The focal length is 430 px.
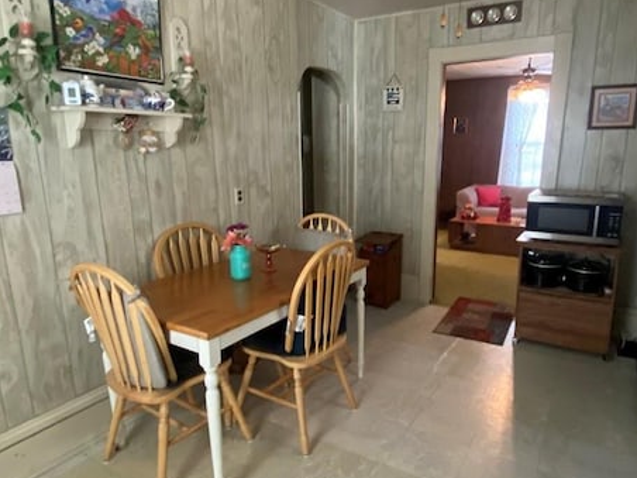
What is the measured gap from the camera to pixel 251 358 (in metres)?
2.26

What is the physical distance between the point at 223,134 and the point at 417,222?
74.8 inches

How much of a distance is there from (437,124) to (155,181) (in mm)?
2287

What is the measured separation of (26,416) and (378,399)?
1.69 m

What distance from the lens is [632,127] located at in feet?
9.07

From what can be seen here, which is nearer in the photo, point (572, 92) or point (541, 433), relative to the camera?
point (541, 433)

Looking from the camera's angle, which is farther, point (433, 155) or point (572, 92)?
point (433, 155)

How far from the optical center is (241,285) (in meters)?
2.17

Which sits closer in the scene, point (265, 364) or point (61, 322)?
point (61, 322)

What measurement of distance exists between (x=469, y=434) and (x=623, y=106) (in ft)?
7.89

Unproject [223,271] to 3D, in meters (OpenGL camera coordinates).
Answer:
(-0.51, -0.18, -2.41)

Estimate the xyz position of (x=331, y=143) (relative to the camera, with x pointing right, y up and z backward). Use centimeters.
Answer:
(14, 90, -404)

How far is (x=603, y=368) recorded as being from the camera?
8.64 feet

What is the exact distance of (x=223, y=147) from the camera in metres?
2.76

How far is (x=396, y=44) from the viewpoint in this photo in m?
3.62

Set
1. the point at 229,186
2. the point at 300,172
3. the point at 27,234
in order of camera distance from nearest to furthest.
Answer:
the point at 27,234, the point at 229,186, the point at 300,172

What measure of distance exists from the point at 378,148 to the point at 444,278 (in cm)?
165

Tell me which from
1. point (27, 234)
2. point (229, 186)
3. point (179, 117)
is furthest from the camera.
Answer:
point (229, 186)

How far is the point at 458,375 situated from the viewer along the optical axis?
2.66m

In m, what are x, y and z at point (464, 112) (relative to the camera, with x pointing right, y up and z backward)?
(2.38, 2.05, -6.78)

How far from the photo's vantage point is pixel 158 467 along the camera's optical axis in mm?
1860

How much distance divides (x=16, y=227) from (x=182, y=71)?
1.11m

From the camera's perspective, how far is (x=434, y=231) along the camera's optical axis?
3.75 metres
